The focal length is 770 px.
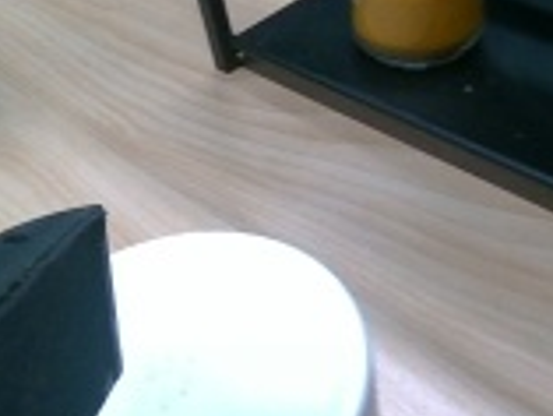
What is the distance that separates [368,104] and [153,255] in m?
0.229

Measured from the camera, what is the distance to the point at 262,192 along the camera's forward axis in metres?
0.343

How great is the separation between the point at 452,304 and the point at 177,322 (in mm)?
174

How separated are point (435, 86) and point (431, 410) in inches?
6.53

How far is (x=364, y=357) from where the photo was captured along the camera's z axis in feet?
0.374

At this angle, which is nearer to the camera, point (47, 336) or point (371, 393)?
point (47, 336)

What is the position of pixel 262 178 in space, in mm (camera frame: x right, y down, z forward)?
(-5, -14, 350)

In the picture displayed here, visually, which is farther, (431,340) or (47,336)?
(431,340)

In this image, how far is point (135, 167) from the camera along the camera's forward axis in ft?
1.214

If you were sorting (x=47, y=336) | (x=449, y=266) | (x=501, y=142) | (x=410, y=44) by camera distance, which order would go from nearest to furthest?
1. (x=47, y=336)
2. (x=449, y=266)
3. (x=501, y=142)
4. (x=410, y=44)

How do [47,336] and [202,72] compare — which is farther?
[202,72]

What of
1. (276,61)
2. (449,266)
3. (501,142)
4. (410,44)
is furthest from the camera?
(276,61)

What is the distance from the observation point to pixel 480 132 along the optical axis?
327 mm

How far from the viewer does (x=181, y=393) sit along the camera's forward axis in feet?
0.385

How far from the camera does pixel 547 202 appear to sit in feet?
0.987

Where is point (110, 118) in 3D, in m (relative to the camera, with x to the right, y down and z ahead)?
(-0.082, -0.046, 0.403)

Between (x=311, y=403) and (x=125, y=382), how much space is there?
0.030m

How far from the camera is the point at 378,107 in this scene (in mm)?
347

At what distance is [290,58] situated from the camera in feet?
1.292

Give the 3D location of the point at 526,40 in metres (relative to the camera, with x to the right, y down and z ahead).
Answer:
(0.127, -0.085, 0.374)

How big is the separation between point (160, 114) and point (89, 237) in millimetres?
317

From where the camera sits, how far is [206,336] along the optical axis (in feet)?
0.405
